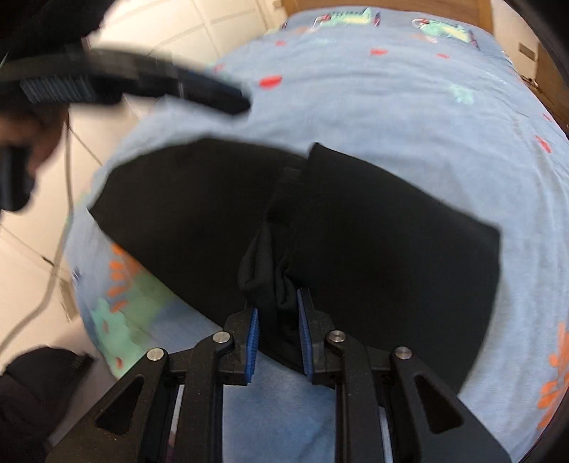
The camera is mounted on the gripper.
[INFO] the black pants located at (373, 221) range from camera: 0.133m
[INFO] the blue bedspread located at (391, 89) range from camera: 0.230m
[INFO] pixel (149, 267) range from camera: 0.195m
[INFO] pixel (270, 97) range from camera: 0.289m
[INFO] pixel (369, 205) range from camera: 0.137m
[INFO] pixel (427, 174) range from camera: 0.153m
